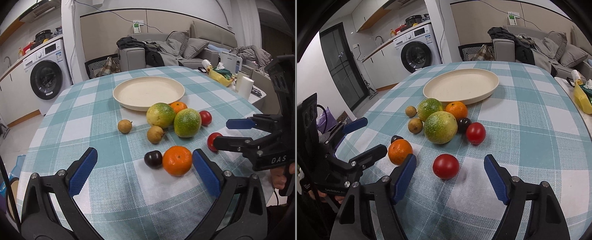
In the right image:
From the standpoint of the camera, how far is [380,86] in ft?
6.633

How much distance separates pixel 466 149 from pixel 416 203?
0.106m

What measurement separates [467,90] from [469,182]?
0.223 metres

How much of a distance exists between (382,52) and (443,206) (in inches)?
85.54

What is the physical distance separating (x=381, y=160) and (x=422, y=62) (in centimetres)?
156.7

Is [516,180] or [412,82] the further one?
[412,82]

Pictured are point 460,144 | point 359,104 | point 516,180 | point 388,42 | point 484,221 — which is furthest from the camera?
point 359,104

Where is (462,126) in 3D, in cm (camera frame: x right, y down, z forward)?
(1.9, -0.2, 17.5)

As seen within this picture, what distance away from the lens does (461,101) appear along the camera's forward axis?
0.687 ft

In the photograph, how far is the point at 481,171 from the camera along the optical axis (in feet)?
0.443

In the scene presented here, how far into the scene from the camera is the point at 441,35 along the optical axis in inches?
39.78

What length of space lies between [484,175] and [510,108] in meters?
0.146

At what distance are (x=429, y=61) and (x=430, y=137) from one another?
1.410 metres

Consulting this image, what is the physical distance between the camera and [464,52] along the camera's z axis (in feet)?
4.735

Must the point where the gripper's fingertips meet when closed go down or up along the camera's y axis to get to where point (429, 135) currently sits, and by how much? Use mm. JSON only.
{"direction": "up", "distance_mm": 25}

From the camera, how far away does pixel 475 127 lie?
0.501 ft

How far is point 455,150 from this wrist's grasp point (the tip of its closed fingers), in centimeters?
4.0

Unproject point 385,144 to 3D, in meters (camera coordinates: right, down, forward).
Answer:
(-0.136, 0.036, 0.212)

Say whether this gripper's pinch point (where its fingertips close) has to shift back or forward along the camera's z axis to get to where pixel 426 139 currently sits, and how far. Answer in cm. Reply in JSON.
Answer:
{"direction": "forward", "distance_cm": 6.7}

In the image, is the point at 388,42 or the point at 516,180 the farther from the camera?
the point at 388,42

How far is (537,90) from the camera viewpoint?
0.741ft

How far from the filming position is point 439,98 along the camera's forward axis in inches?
10.91

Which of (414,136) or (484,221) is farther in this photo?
(414,136)

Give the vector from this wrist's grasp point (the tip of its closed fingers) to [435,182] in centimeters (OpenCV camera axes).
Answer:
(-2.0, 3.7, 0.8)

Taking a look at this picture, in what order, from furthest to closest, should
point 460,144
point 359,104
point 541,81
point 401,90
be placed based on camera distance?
1. point 359,104
2. point 401,90
3. point 541,81
4. point 460,144

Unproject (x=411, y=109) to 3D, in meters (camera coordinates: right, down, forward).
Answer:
(-0.085, -0.040, 0.245)

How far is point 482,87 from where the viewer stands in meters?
0.272
